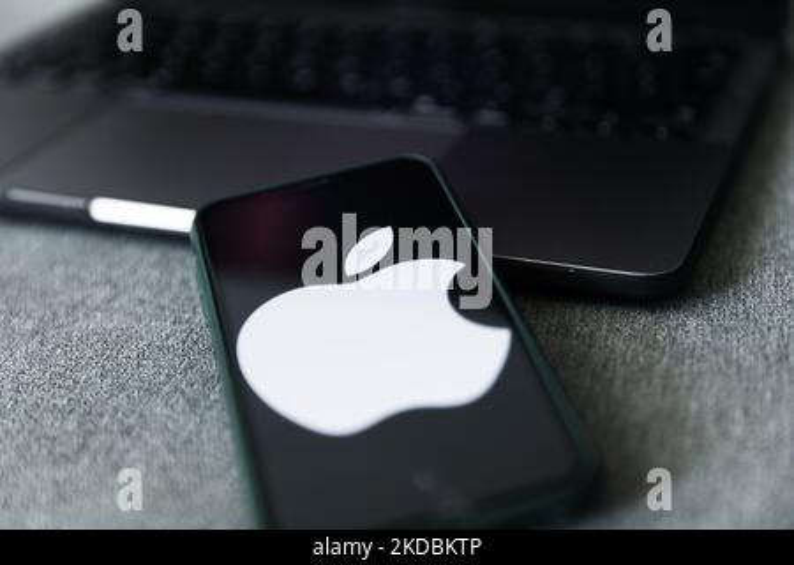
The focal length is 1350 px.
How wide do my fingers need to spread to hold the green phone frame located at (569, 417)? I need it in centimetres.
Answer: I'd estimate 9.1 cm.
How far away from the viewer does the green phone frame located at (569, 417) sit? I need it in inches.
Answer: Approximately 14.0 in.
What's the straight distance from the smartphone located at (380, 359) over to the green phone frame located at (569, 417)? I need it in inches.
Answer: My estimate is 2.2 in.
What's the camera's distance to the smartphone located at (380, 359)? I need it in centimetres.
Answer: I'd say 37.8 cm.
